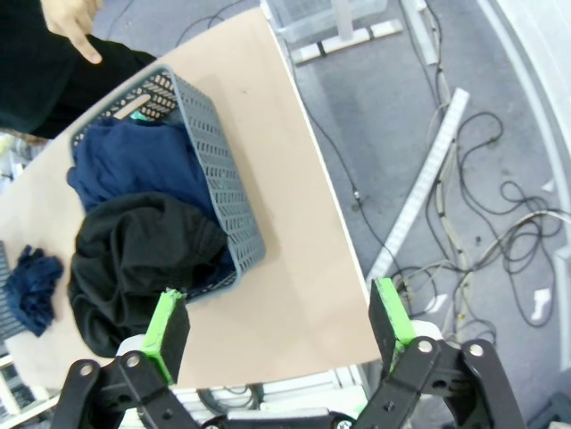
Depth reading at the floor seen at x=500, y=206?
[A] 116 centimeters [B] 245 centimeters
[A] 116 centimeters
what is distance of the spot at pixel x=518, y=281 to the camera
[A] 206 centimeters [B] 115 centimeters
[B] 115 centimeters
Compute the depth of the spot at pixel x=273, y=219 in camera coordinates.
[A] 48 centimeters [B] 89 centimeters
[A] 48 centimeters
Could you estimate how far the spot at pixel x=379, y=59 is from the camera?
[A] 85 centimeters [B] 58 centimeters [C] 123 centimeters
[C] 123 centimeters
